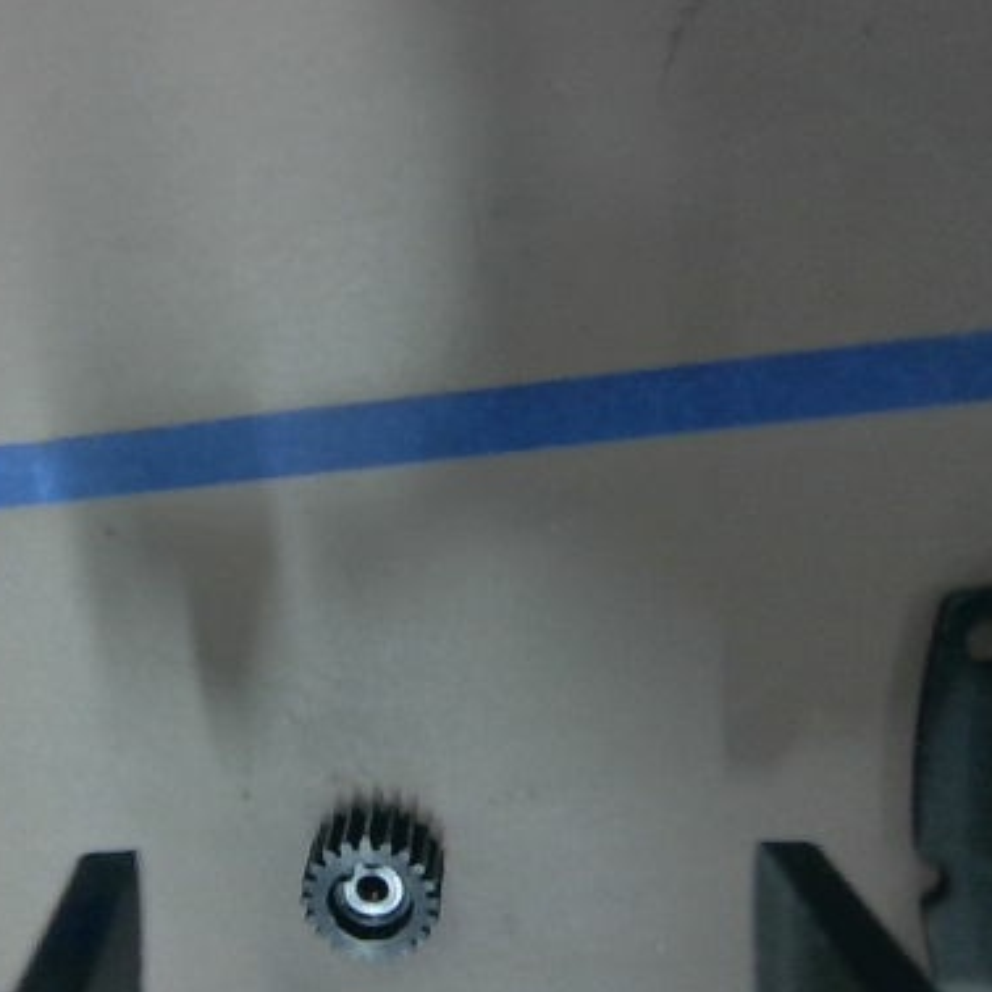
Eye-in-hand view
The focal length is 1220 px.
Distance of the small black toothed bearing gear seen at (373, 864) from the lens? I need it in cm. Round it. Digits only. 19
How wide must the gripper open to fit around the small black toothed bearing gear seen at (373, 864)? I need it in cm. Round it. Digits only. 2
